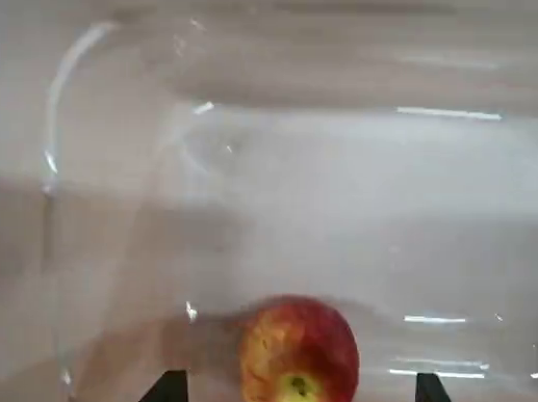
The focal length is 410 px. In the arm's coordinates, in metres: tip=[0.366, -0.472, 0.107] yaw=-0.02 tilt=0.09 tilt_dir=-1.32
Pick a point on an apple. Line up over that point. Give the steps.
Apple: pixel (299, 351)
Where the gripper would land: (308, 321)
Error right in the picture ≈ -0.005 m
Error up in the picture ≈ -0.012 m
Picture right, in the arm's axes = (cos(yaw), sin(yaw)) = (cos(-0.02), sin(-0.02)) = (1.000, -0.020)
Picture up, in the arm's axes = (-sin(yaw), cos(yaw)) = (0.020, 1.000)
Move = error right × picture right + error up × picture up = -0.005 × (1.000, -0.020) + (-0.012) × (0.020, 1.000) = (-0.005, -0.012) m
Target = tip + move = (0.366, -0.472) + (-0.005, -0.012) = (0.361, -0.484) m
Length of the move = √((-0.005)² + (-0.012)²) = 0.013 m
Lined up before the move (within 0.02 m)? 0.013 < 0.02, so yes
